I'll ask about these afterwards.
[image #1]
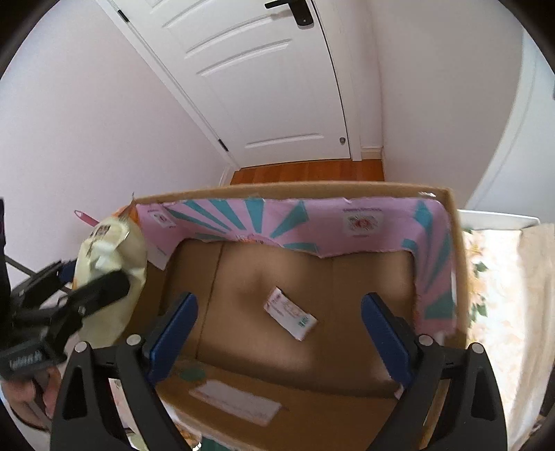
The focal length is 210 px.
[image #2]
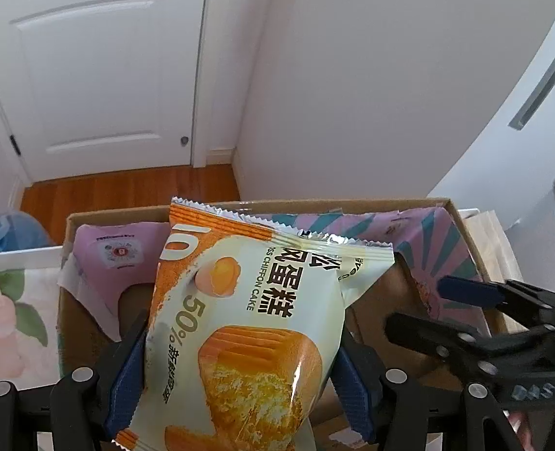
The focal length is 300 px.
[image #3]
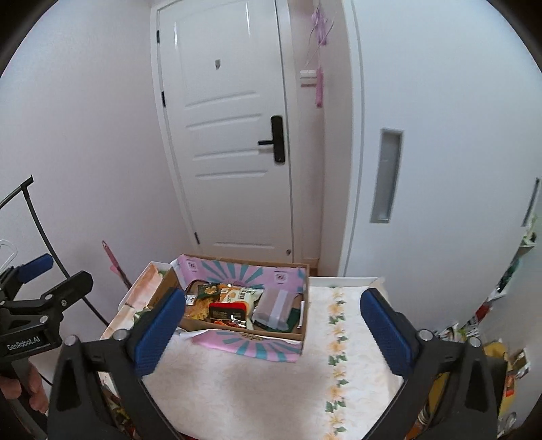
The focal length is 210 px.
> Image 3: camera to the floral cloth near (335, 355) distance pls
about 34.2 centimeters
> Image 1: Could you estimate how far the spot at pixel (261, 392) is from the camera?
about 14.1 centimeters
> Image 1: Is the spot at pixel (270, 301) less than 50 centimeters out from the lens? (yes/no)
yes
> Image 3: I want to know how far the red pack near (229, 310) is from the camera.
about 38.4 centimeters
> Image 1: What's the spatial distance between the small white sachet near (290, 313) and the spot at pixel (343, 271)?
about 6.5 centimeters
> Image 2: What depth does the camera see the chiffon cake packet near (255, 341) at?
about 8.4 centimeters
